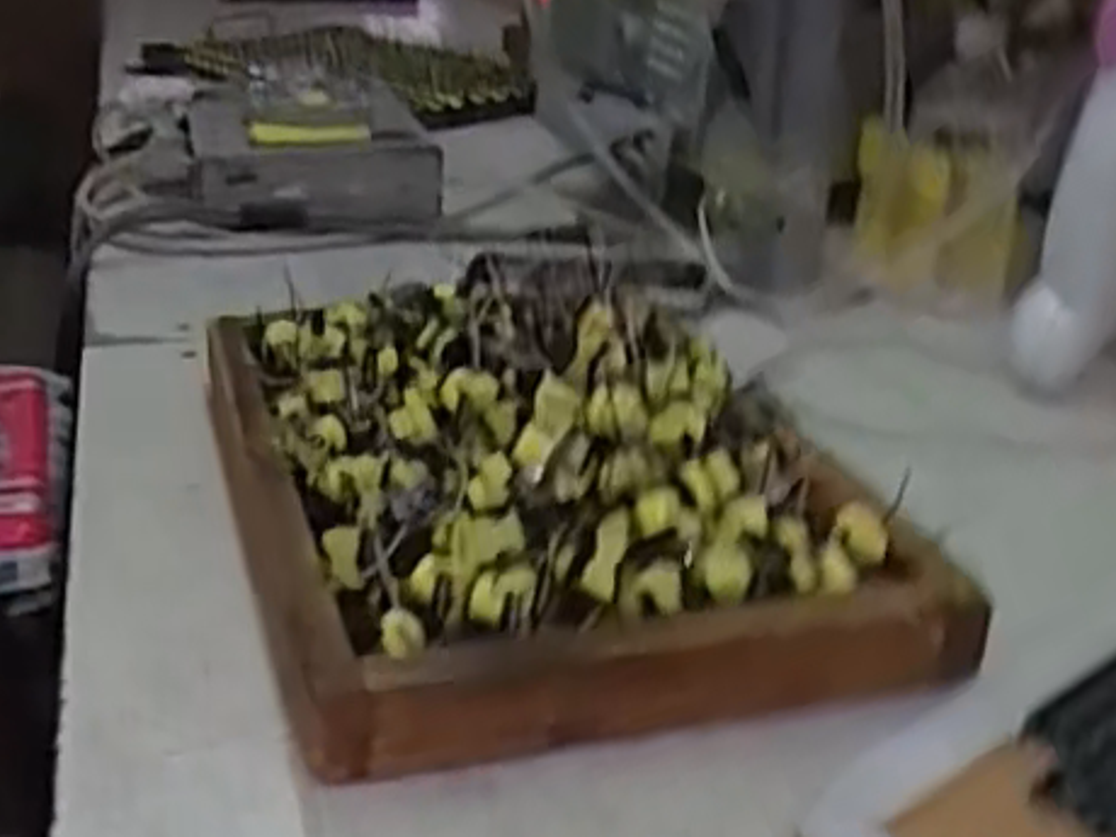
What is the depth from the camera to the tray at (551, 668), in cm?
58.3
